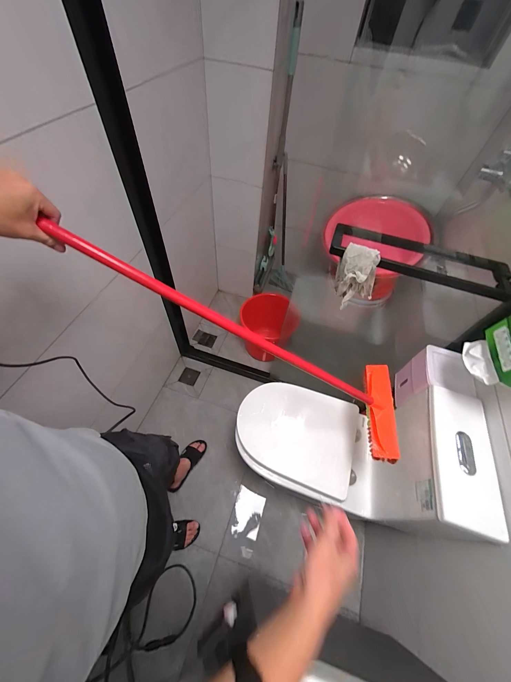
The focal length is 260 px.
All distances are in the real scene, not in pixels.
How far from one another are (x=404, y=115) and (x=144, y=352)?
1921 mm

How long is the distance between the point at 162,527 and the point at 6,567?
0.311 meters

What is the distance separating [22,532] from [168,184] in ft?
4.731

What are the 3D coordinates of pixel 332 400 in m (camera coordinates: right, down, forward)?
(0.318, 0.246, 1.057)

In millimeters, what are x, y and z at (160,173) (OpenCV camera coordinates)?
(-454, -804, 1225)

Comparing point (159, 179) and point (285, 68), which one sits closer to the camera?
point (285, 68)

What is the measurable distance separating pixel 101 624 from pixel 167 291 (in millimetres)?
444

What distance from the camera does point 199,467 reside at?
129.7 centimetres

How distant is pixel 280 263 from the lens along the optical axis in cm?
180.9

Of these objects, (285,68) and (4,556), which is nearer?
(4,556)

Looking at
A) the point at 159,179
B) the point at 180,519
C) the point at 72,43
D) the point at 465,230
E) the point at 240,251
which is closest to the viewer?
the point at 72,43

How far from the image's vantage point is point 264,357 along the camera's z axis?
161.2cm

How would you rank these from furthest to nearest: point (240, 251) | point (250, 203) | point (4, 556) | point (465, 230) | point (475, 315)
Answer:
point (240, 251), point (250, 203), point (465, 230), point (475, 315), point (4, 556)

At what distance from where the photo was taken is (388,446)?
70.3cm

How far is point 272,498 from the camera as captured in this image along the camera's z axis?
4.250 ft

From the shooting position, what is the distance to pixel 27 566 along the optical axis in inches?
8.14

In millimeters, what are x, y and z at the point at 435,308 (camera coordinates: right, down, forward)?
(720, -129, 1021)

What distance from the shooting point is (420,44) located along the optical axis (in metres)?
1.242

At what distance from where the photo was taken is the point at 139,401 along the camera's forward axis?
1.363m

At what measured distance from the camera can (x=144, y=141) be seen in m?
1.059

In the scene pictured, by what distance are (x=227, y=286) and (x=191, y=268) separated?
1.007 feet

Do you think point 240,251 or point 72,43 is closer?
point 72,43

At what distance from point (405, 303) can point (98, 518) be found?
49.38 inches
